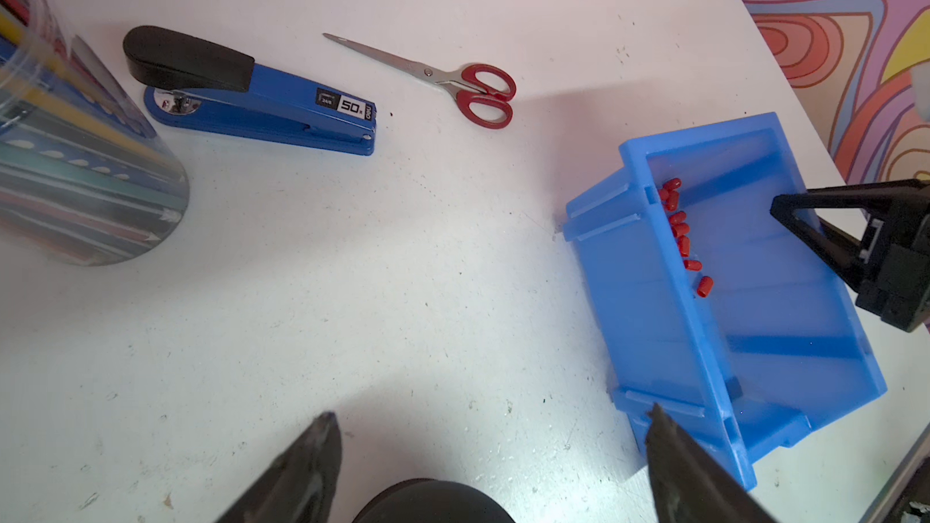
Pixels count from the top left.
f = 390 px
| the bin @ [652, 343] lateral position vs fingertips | right by 0.12 meters |
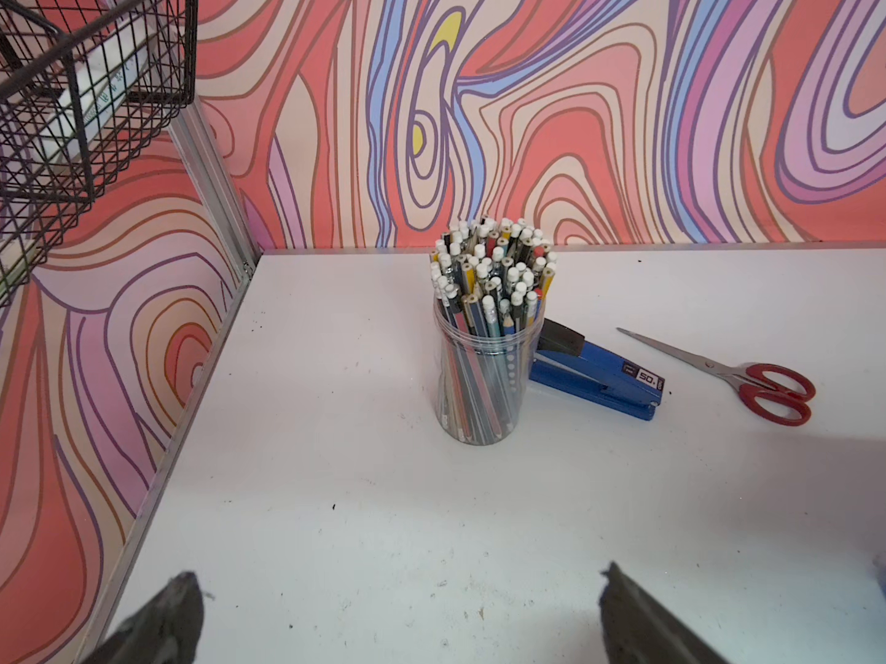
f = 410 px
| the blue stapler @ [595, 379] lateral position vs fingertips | right by 0.20 meters |
